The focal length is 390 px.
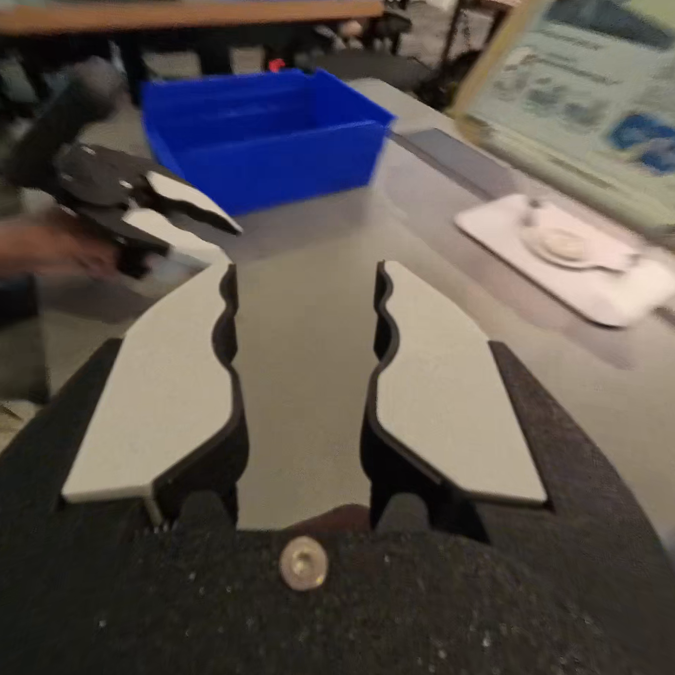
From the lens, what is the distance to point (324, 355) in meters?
0.37

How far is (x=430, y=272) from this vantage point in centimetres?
46.2

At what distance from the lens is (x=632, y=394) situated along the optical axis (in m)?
0.39

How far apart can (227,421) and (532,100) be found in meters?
0.47

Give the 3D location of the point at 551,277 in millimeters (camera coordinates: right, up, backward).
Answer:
(248, 75, -474)

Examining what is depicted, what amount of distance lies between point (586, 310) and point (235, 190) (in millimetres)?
420

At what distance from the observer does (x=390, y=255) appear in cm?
47.3

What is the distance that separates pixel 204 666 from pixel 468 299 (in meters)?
0.43

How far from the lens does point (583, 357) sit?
40.7 cm

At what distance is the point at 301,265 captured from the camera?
444 millimetres

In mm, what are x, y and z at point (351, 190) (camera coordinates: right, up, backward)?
(18, 219, -555)

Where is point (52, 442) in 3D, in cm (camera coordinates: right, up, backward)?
(-5.0, -1.8, -6.7)

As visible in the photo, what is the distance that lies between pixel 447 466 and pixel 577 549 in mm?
19

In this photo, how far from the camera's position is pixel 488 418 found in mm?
78

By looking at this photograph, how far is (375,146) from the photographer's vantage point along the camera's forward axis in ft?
1.67

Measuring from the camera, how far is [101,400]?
0.07 meters

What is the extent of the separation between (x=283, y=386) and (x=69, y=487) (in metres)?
0.28

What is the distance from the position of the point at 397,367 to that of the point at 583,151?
405mm
